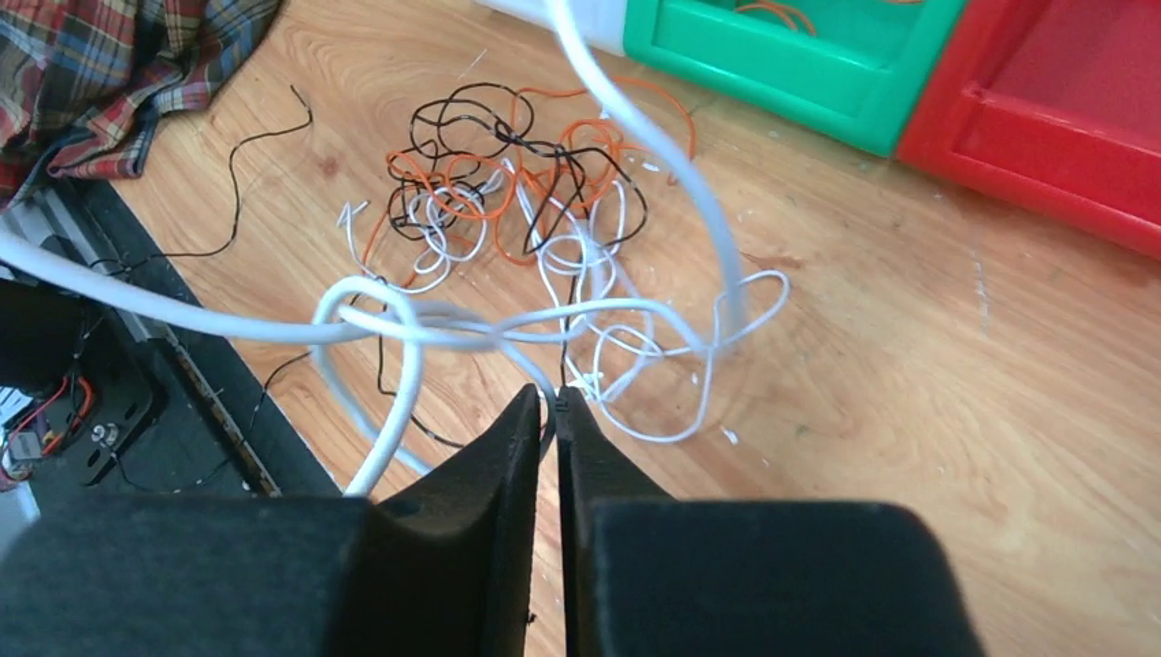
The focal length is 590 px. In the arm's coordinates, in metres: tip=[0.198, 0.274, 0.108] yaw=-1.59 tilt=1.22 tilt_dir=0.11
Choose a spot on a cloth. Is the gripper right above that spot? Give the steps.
Cloth: pixel (110, 62)
Spot straight below the gripper: (643, 448)
Error right in the picture ≈ -0.345 m
Error up in the picture ≈ 0.264 m
Picture right, in the arm's axes = (cos(yaw), sin(yaw)) = (cos(-1.59), sin(-1.59)) = (-0.019, -1.000)
Picture up, in the arm's axes = (-sin(yaw), cos(yaw)) = (1.000, -0.019)
Move = error right * picture right + error up * picture up = -0.345 * (-0.019, -1.000) + 0.264 * (1.000, -0.019) = (0.271, 0.340) m
New position = tip + move = (0.198, 0.274) + (0.271, 0.340) = (0.469, 0.614) m
Length of the move = sqrt(0.271^2 + 0.340^2) = 0.435 m
Lined up (within 0.02 m)? 0.435 >= 0.02, so no
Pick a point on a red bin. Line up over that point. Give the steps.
Red bin: pixel (1034, 126)
Spot straight below the gripper: (643, 448)
Error right in the picture ≈ 0.135 m
Error up in the picture ≈ 0.084 m
Picture right, in the arm's axes = (cos(yaw), sin(yaw)) = (cos(-1.59), sin(-1.59)) = (-0.019, -1.000)
Picture up, in the arm's axes = (-sin(yaw), cos(yaw)) = (1.000, -0.019)
Move = error right * picture right + error up * picture up = 0.135 * (-0.019, -1.000) + 0.084 * (1.000, -0.019) = (0.081, -0.137) m
New position = tip + move = (0.198, 0.274) + (0.081, -0.137) = (0.279, 0.137) m
Length of the move = sqrt(0.081^2 + (-0.137)^2) = 0.159 m
Lined up already (within 0.02 m)? 0.159 >= 0.02, so no
